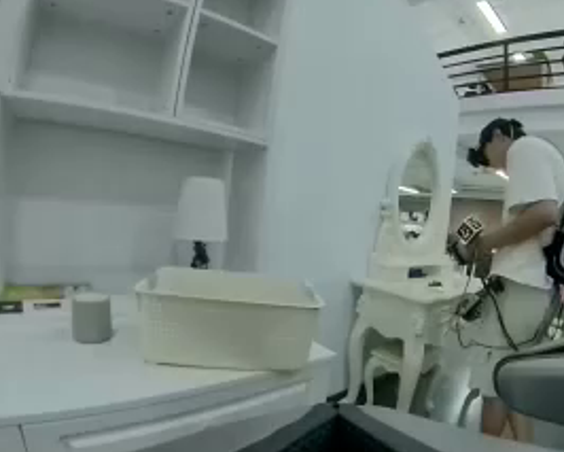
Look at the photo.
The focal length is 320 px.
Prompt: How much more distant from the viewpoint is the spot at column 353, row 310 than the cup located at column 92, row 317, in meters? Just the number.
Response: 1.02

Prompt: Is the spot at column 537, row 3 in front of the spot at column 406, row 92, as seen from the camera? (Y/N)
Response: N.

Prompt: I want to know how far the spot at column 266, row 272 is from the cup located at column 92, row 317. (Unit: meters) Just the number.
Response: 0.52

